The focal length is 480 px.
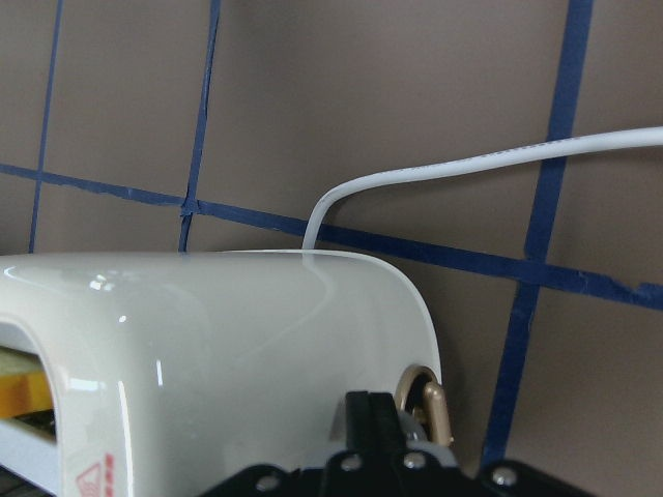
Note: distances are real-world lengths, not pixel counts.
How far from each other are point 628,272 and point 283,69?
0.732 feet

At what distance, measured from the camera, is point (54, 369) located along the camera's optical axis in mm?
130

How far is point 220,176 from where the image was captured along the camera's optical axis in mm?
333

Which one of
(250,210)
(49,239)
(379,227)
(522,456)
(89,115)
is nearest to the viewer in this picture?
(522,456)

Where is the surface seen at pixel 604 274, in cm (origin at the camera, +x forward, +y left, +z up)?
(19.7, -11.0, -1.2)

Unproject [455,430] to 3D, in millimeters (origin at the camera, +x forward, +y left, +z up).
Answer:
(232, -57, -90)

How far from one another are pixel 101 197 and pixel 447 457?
393 millimetres

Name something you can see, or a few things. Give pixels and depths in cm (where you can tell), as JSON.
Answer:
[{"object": "white cord", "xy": [465, 165]}, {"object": "lever knob", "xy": [427, 408], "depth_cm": 19.2}]

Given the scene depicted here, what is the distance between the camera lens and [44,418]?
0.158 meters

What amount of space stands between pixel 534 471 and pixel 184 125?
32.7 cm

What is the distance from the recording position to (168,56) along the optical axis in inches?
14.58

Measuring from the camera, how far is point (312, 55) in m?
0.289

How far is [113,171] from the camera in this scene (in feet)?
1.345

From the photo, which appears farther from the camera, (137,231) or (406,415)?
(137,231)

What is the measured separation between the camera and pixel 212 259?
0.171 meters

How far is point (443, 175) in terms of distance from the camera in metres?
0.237

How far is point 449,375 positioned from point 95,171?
35.5 cm

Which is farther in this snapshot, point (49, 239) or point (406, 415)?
point (49, 239)
